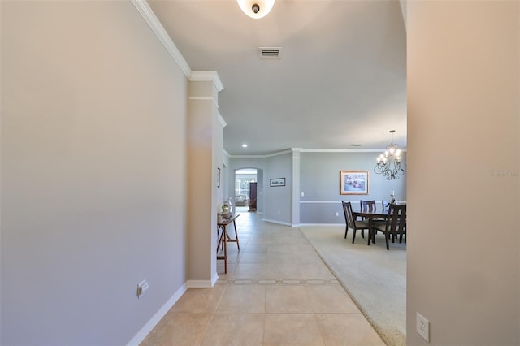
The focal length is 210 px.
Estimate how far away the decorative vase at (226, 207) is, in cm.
366.8
